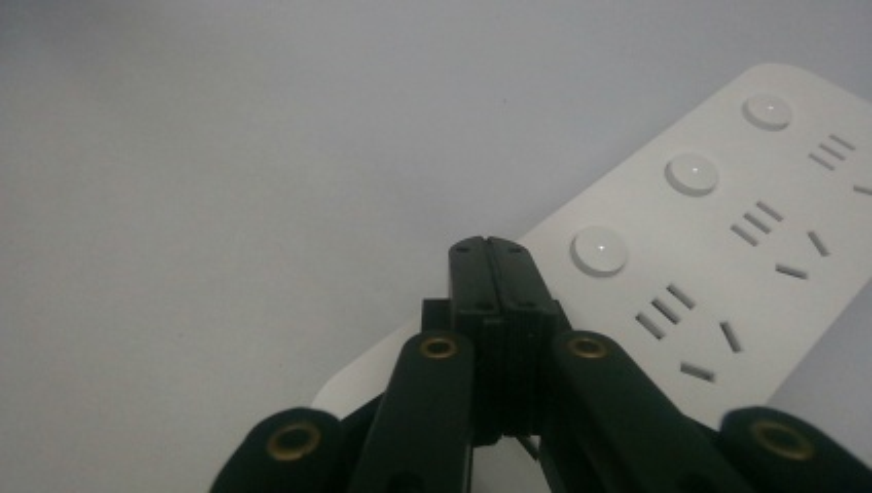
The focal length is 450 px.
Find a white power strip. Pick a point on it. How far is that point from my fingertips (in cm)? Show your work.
Where the fingertips would meet: at (470, 272), depth ≈ 11.2 cm
White power strip: at (704, 259), depth ≈ 12.3 cm
Forward = object depth - fingertip depth = 12.3 - 11.2 = 1.1 cm
Right of the fingertips ≈ 6.5 cm
Down from the fingertips ≈ -0.3 cm
Total distance = √(forward² + right² + down²) = √(1.1² + 6.5² + (-0.3)²) = 6.6 cm
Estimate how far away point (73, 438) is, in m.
0.124
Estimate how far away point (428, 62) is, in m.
0.210
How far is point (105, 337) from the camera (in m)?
0.139
